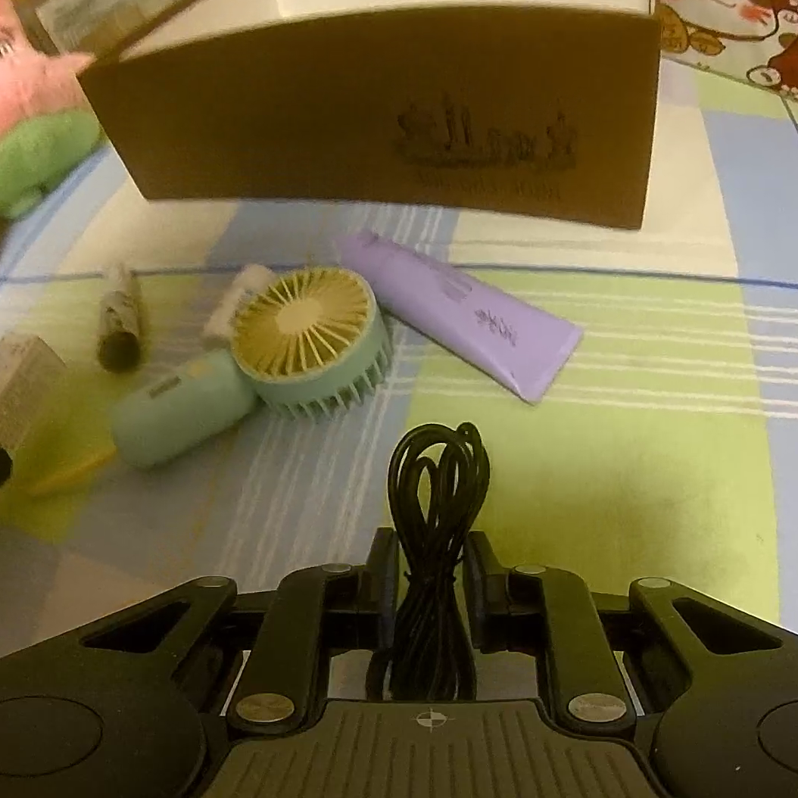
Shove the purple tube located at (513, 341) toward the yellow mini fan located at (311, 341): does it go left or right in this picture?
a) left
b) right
a

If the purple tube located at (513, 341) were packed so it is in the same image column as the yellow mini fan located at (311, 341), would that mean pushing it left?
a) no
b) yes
b

